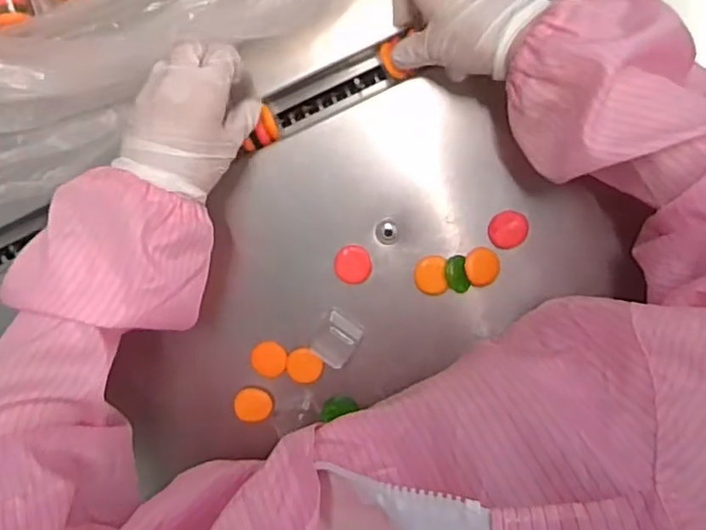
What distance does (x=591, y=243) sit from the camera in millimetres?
484

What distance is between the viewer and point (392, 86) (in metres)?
0.48

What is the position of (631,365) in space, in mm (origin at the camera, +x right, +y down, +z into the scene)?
(141, 51, 320)

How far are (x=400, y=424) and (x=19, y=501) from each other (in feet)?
0.67

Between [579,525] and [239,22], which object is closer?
[579,525]

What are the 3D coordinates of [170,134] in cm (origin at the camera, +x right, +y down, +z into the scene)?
(-11.4, -8.1, 39.6)

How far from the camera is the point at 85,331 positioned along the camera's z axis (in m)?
0.38

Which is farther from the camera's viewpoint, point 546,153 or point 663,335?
point 546,153

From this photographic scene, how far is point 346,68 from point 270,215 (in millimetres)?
128

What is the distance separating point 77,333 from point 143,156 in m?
0.12

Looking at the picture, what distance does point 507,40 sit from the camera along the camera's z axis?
37.2 centimetres

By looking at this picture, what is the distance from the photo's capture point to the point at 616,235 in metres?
0.47

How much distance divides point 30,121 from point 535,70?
14.47 inches

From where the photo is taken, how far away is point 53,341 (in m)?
0.38

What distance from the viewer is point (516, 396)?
1.035ft

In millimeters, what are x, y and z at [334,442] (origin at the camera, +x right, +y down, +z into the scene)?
(-10, 100, 359)

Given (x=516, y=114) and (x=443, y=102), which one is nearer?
(x=516, y=114)

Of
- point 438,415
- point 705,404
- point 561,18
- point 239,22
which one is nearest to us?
point 705,404

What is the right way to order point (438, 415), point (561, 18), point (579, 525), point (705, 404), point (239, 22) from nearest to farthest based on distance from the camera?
point (579, 525) < point (705, 404) < point (438, 415) < point (561, 18) < point (239, 22)

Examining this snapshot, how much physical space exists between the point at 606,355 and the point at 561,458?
3.39 inches

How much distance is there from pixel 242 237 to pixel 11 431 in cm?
20.8

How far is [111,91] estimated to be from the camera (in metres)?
0.48

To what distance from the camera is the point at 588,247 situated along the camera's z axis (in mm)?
486
